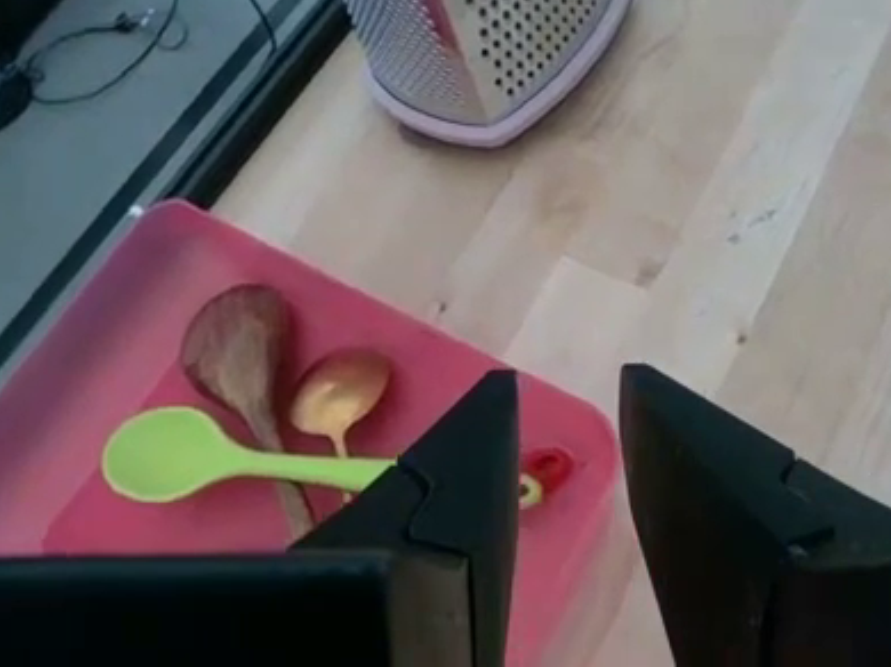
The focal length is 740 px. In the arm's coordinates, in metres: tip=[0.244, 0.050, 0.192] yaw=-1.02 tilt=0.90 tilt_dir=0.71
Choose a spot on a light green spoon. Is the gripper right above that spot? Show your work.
Light green spoon: pixel (213, 460)
Where the gripper would land: (628, 582)
Offset right in the image ~ -0.180 m
Offset up in the image ~ 0.054 m
Image right, in the arm's axes = (cos(yaw), sin(yaw)) = (cos(-1.02), sin(-1.02)) = (0.523, -0.852)
Image up, in the arm's axes = (-sin(yaw), cos(yaw)) = (0.852, 0.523)
Move = offset right * image right + offset up * image up = -0.180 * (0.523, -0.852) + 0.054 * (0.852, 0.523) = (-0.048, 0.182) m
New position = tip + move = (0.244, 0.050) + (-0.048, 0.182) = (0.196, 0.232) m
Length of the move = sqrt((-0.048)**2 + 0.182**2) = 0.188 m
Lined up (within 0.02 m)? 0.188 >= 0.02, so no
